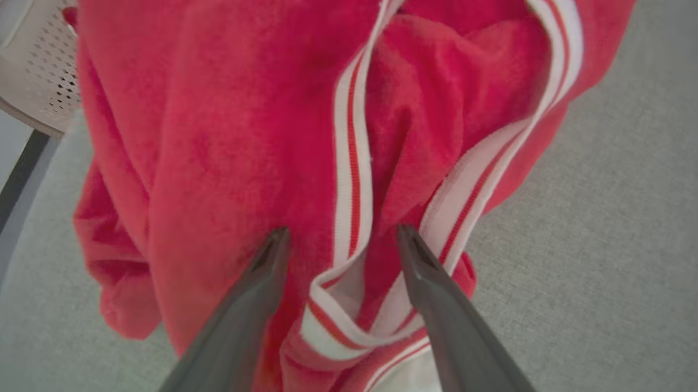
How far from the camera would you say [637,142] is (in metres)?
0.142

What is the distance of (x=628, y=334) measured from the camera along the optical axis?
0.430 feet

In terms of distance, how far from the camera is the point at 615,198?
0.137m

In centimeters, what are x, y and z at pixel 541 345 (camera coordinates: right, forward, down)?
(9.8, 12.9, 8.1)

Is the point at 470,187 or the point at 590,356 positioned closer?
the point at 470,187

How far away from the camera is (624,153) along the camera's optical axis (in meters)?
0.140

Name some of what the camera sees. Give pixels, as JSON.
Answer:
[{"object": "basket", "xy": [37, 70]}]

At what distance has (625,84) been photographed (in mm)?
147

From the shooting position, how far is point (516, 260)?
132 millimetres

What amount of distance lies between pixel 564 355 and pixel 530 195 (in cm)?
8.4

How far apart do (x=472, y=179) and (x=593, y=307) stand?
0.110 m

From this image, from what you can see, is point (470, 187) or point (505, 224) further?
point (505, 224)

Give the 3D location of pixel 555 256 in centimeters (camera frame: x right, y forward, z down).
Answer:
(10.6, 13.3, 3.6)

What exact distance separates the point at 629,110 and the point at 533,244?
10.0cm

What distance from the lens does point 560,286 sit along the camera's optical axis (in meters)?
0.131

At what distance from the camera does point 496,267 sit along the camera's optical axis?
0.429ft

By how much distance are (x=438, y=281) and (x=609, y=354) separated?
14.2 cm
